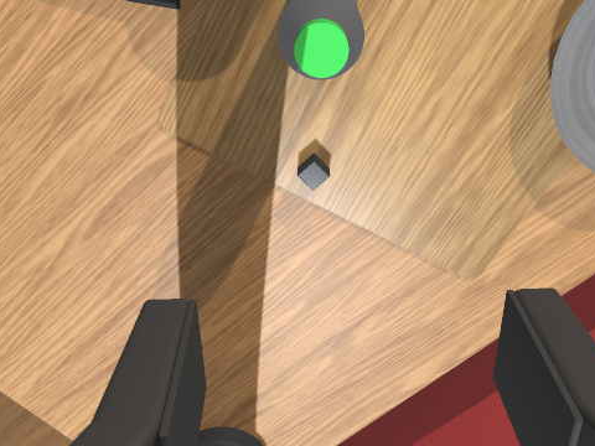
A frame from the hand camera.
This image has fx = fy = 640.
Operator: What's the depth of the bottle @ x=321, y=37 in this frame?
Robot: roughly 13.8 inches
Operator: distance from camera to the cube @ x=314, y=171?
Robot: roughly 19.9 inches
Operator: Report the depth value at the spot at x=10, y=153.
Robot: roughly 20.8 inches
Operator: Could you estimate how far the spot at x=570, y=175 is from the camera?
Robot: roughly 20.5 inches
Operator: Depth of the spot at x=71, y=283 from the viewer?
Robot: roughly 22.9 inches
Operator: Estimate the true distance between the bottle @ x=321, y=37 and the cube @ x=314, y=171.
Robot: roughly 6.5 inches
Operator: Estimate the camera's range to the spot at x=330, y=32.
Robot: roughly 13.7 inches
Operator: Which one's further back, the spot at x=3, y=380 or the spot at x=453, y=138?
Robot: the spot at x=3, y=380
